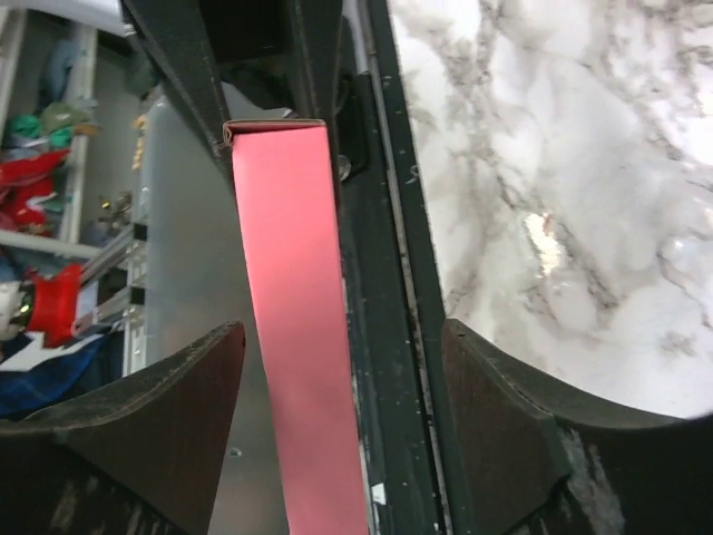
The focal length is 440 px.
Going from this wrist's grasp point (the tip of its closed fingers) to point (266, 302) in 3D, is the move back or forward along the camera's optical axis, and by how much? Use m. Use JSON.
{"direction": "back", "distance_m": 0.035}

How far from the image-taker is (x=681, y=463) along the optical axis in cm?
4.3

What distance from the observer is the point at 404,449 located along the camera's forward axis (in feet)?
1.14

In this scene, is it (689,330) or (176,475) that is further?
(689,330)

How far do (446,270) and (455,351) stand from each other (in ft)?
0.75

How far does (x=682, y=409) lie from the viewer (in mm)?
235

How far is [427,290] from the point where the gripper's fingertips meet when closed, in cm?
22.0

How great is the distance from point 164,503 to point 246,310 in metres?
0.45

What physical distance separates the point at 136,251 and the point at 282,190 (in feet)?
2.39

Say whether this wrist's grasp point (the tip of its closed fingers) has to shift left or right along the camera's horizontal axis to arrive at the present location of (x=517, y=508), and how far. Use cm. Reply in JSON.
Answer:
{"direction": "right", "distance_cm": 3.5}

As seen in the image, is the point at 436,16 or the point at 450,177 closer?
the point at 450,177

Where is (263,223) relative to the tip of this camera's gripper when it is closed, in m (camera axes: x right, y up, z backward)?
(-0.018, 0.031, 0.039)

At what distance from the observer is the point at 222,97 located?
132 millimetres

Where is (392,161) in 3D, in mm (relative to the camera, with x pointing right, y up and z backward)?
(31, 102, -411)

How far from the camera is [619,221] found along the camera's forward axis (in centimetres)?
27.0

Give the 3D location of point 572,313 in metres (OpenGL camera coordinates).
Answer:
(0.137, -0.028, -0.281)

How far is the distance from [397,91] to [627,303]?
0.28 metres

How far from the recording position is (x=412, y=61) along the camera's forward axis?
0.41 meters

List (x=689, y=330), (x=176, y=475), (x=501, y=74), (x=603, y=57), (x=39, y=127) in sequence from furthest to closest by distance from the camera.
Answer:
(x=39, y=127) → (x=501, y=74) → (x=603, y=57) → (x=689, y=330) → (x=176, y=475)

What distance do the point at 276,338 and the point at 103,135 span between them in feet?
7.76

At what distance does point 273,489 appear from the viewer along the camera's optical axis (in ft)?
1.45

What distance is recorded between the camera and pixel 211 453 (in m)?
0.11

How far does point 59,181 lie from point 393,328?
6.537ft

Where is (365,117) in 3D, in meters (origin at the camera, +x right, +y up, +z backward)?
(0.006, 0.153, -0.438)

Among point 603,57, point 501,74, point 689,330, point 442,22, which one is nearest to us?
point 689,330

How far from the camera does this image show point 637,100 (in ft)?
0.90

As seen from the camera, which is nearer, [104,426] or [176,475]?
[104,426]
